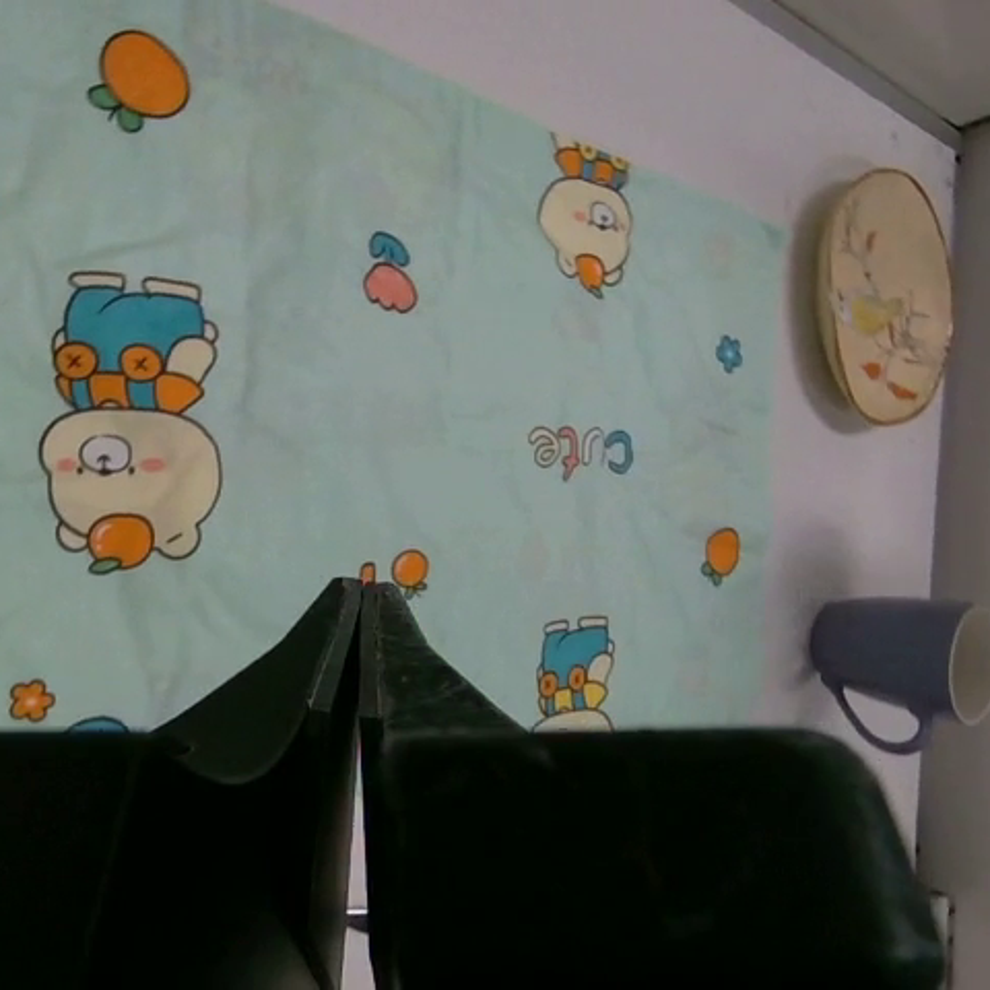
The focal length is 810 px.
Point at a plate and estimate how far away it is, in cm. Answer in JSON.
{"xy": [883, 287], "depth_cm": 64.3}
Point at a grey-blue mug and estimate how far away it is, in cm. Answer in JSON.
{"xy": [925, 654], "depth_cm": 53.9}
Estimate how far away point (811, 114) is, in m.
0.595
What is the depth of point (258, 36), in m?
0.351
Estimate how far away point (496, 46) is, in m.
0.425
